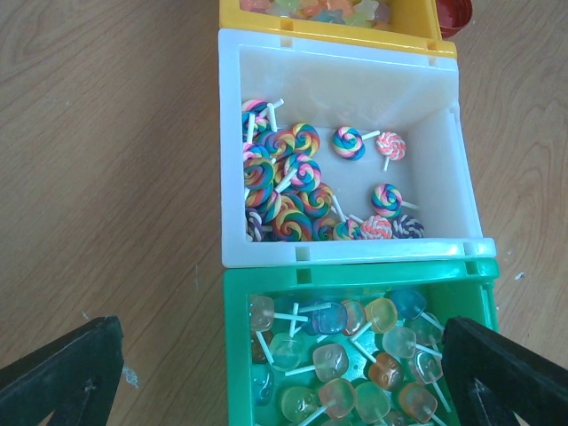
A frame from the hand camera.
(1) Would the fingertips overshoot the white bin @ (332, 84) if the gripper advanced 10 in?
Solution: yes
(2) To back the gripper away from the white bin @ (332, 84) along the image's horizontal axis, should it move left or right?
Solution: left
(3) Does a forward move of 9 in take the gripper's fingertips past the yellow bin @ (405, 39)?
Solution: yes
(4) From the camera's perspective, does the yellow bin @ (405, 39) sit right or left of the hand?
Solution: right
